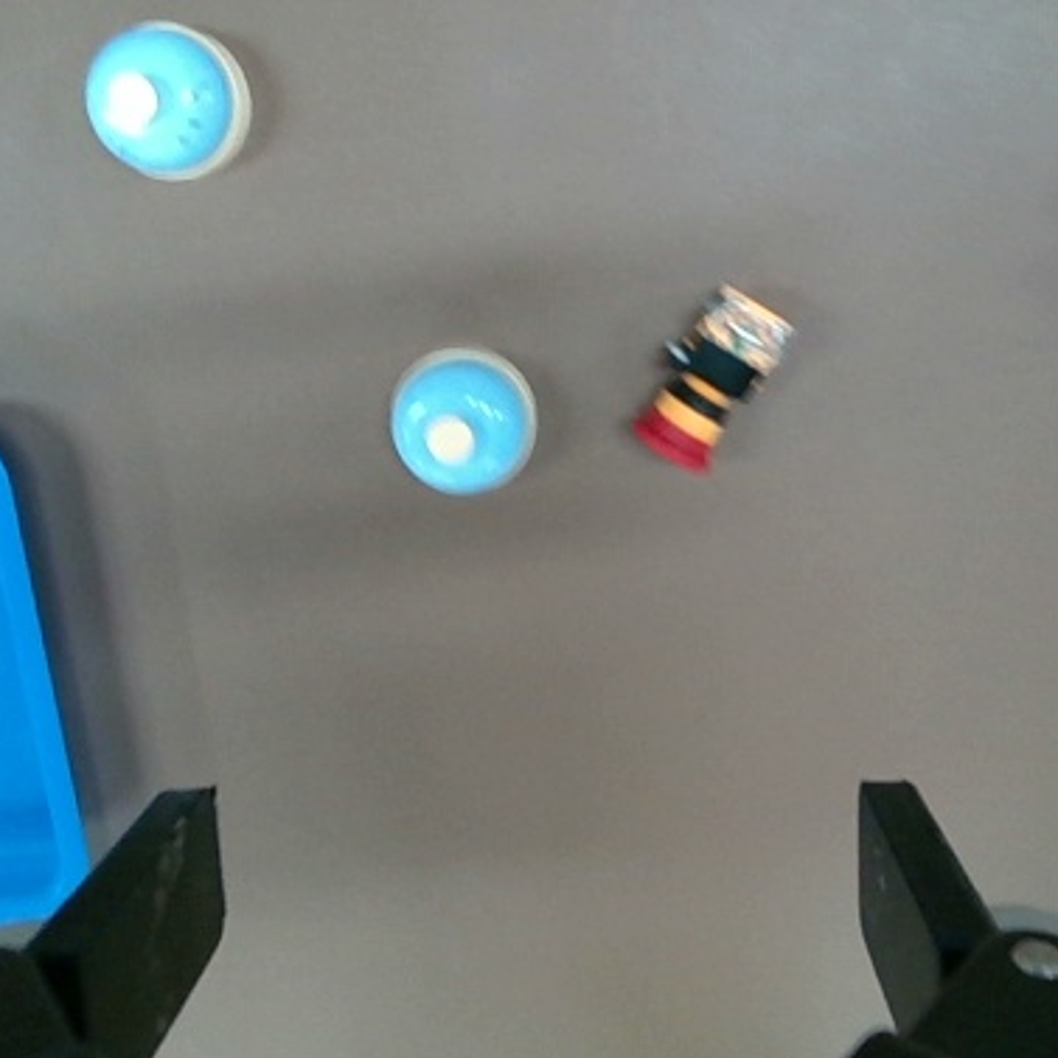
How wide does the hand have to open to take the glossy blue dome-shaped bell located at (164,88)?
(A) 3 centimetres
(B) 1 centimetre
(C) 6 centimetres
(C) 6 centimetres
What's the depth to the glossy blue dome-shaped bell located at (164,88)?
(A) 43 centimetres
(B) 64 centimetres
(A) 43 centimetres
